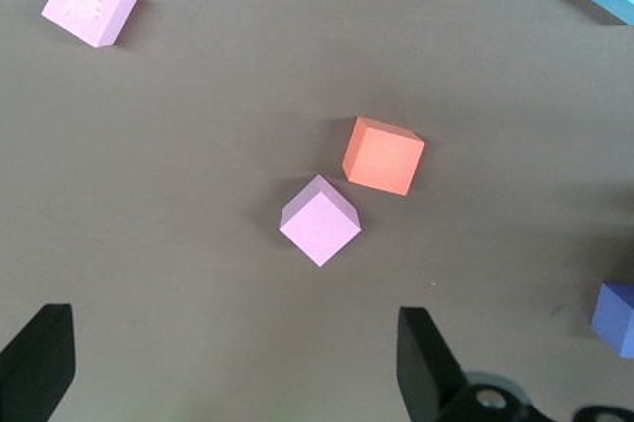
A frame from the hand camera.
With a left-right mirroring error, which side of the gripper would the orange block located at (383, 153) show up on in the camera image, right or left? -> left
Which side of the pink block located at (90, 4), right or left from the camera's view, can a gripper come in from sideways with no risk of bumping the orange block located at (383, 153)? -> left
